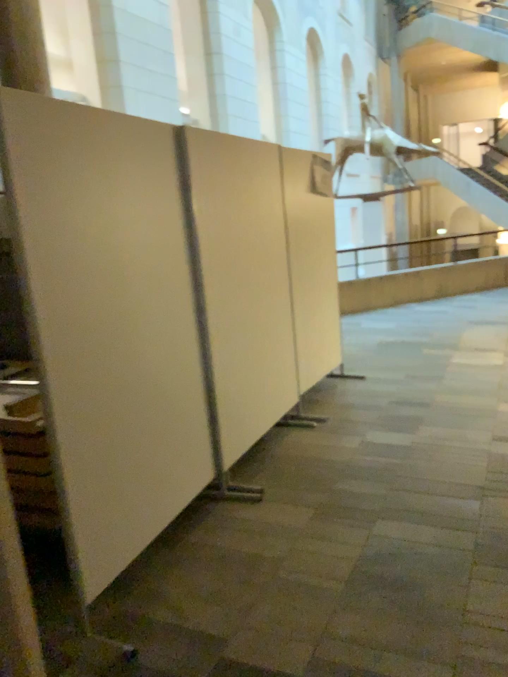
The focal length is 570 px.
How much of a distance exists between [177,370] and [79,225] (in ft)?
2.98

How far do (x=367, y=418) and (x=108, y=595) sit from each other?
7.46 feet

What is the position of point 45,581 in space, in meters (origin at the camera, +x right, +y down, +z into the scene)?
(-0.91, 1.06, 2.46)

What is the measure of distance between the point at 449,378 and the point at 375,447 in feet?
4.79

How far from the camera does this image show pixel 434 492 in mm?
2945

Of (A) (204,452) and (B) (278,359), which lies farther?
(B) (278,359)

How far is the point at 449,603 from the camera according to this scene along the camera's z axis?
2.13 metres

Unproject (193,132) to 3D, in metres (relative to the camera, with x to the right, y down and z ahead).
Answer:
(-0.31, -1.02, 2.84)

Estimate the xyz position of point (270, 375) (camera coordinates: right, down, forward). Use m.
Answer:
(0.10, 0.26, 3.75)

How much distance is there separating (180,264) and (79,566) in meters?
1.40

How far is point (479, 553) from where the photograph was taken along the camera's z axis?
7.91 ft

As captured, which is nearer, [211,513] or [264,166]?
[211,513]

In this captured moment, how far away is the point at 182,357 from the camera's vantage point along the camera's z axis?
9.10ft

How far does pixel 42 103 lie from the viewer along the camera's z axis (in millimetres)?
1921

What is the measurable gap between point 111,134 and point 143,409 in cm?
113

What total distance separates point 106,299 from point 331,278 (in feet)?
9.67

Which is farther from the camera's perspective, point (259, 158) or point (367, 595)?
point (259, 158)

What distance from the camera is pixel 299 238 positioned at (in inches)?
169

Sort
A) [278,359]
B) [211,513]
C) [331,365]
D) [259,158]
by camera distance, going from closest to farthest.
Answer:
1. [211,513]
2. [259,158]
3. [278,359]
4. [331,365]

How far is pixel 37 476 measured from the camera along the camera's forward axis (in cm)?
245

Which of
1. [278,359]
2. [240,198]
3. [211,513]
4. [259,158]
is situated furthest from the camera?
[278,359]

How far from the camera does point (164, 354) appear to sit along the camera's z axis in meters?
2.62

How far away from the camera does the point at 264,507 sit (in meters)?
2.95
